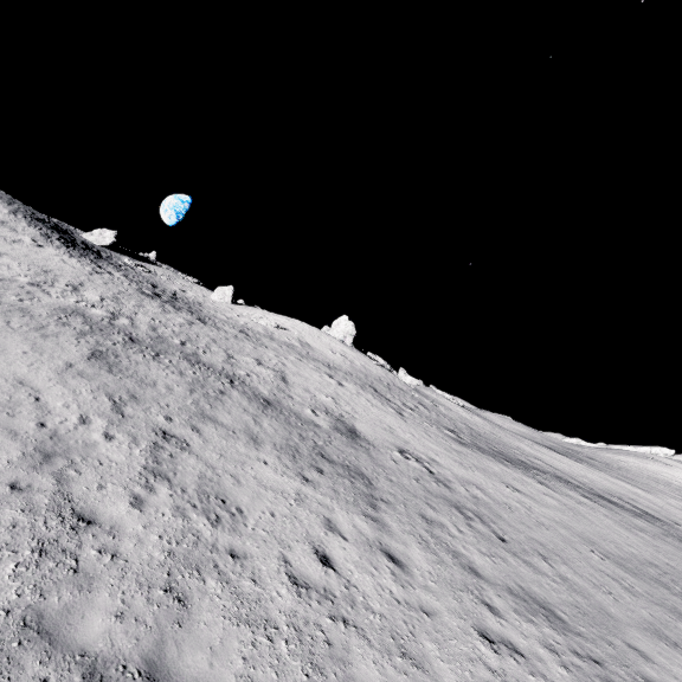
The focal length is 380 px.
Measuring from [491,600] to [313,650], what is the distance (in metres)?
5.24

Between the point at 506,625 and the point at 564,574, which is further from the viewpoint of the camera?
the point at 564,574

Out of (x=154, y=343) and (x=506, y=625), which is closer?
(x=506, y=625)

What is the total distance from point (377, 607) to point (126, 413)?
8464 millimetres

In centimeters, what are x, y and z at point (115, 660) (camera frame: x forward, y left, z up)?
(461, 285, -403)

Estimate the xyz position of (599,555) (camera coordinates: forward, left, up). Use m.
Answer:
(14.22, -9.73, -8.15)

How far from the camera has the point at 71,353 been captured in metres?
13.5

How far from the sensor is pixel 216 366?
19006mm

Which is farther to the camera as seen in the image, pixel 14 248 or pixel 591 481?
pixel 591 481

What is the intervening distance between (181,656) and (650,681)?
1009 centimetres

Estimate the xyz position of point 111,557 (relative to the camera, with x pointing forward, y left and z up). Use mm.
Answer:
(6069, 3774, -3572)

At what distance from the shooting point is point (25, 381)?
34.0 ft

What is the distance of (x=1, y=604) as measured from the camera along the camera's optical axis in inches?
185

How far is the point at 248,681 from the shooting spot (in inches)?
197

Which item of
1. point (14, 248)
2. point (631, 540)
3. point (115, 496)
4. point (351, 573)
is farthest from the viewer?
point (14, 248)

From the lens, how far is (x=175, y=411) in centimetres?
1236

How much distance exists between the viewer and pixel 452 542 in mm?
10924

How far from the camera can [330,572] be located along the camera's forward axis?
7769 millimetres

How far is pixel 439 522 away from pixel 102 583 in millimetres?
9444

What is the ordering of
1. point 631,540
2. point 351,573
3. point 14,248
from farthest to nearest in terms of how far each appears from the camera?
point 14,248 → point 631,540 → point 351,573

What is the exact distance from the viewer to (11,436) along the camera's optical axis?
314 inches

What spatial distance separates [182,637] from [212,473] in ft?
15.3

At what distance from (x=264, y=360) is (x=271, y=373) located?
266 cm
